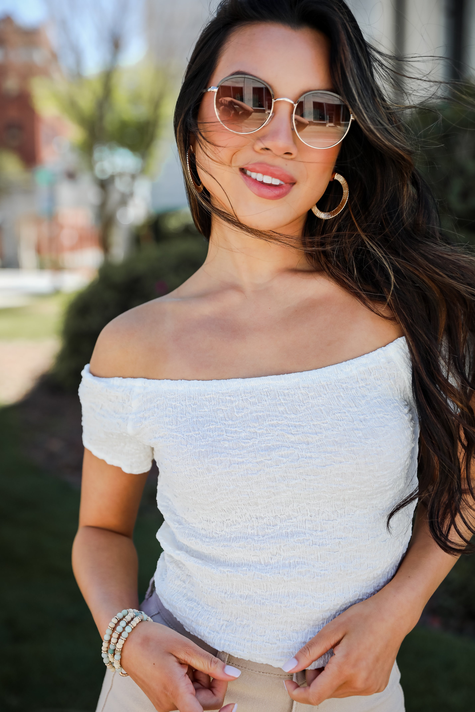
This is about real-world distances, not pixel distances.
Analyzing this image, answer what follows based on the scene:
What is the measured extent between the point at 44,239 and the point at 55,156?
6.19 metres

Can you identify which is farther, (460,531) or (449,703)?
(449,703)

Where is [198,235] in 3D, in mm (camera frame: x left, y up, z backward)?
(596, 1868, -9180)

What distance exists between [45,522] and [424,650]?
301 cm

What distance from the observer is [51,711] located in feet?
9.46

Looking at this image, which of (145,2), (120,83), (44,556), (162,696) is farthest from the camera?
(120,83)

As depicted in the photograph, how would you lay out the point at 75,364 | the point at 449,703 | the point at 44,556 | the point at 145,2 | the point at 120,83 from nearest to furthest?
1. the point at 449,703
2. the point at 44,556
3. the point at 75,364
4. the point at 145,2
5. the point at 120,83

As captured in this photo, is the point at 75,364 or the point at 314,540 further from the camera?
the point at 75,364

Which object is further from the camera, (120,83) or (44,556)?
(120,83)

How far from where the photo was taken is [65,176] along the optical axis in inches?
835

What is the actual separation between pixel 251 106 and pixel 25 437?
6.01 m

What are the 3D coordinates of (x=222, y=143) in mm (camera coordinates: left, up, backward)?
(37, 529, -1476)

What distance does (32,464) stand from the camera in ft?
19.5

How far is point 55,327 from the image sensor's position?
34.1 ft

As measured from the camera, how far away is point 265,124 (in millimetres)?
1420

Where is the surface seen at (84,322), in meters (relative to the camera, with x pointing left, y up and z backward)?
(1.90, 0.41, -7.39)

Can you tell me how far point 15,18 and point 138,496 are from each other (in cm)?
1296

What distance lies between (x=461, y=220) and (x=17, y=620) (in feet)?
11.5

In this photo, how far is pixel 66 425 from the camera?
6.95 m

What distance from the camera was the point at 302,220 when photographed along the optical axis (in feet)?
5.37

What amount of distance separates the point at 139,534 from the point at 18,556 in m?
0.87

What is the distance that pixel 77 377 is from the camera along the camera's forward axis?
25.5 feet

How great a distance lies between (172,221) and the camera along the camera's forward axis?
12617 millimetres
